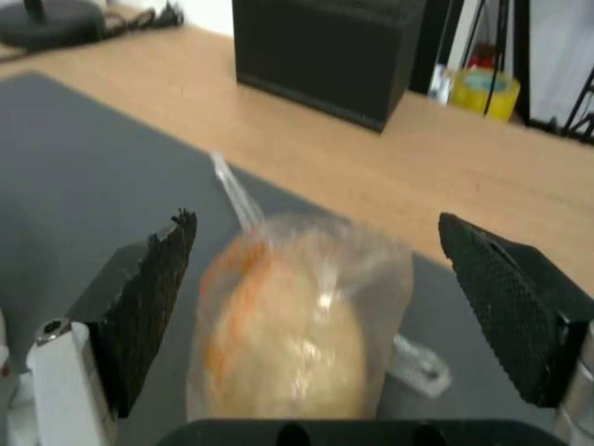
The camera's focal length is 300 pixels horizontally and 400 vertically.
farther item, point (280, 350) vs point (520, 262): point (280, 350)
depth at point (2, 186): 9.4 inches
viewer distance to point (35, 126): 11.6 inches
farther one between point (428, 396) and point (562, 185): point (562, 185)
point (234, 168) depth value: 10.4 inches
